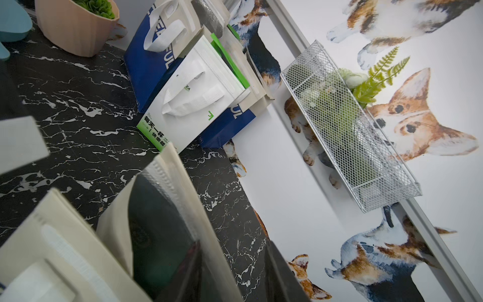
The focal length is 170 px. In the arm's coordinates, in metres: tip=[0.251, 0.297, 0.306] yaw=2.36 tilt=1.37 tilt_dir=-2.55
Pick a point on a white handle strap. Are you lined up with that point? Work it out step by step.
White handle strap: at (156, 45)
Where the gripper would land if it went straight down: below the picture
Gap right in the picture ≈ -0.136 m
Gap up in the picture ≈ 0.404 m
Picture right, in the arm's axes = (cos(yaw), sin(yaw)) = (cos(2.36), sin(2.36)) = (-0.710, 0.704)
Picture up, in the arm's axes = (-sin(yaw), cos(yaw)) = (-0.704, -0.710)
Move = gap right · picture right + gap up · picture up = -0.136 · (-0.710, 0.704) + 0.404 · (-0.704, -0.710) = (-0.188, -0.383) m
Goal = tip + move = (0.251, 0.297) + (-0.188, -0.383) = (0.063, -0.086) m
Length of the move = √((-0.188)² + (-0.383)²) = 0.427 m
Lined up (within 0.02 m)? 0.427 ≥ 0.02, so no
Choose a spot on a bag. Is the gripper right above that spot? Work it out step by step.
Bag: at (203, 86)
Where the gripper would land if it went straight down: below the picture
Gap right in the picture ≈ -0.020 m
Gap up in the picture ≈ 0.300 m
Picture right, in the arm's axes = (cos(yaw), sin(yaw)) = (cos(2.36), sin(2.36)) = (-0.710, 0.704)
Picture up, in the arm's axes = (-sin(yaw), cos(yaw)) = (-0.704, -0.710)
Move = gap right · picture right + gap up · picture up = -0.020 · (-0.710, 0.704) + 0.300 · (-0.704, -0.710) = (-0.197, -0.227) m
Goal = tip + move = (0.251, 0.297) + (-0.197, -0.227) = (0.054, 0.070) m
Length of the move = √((-0.197)² + (-0.227)²) = 0.301 m
Lined up (within 0.02 m)? 0.301 ≥ 0.02, so no
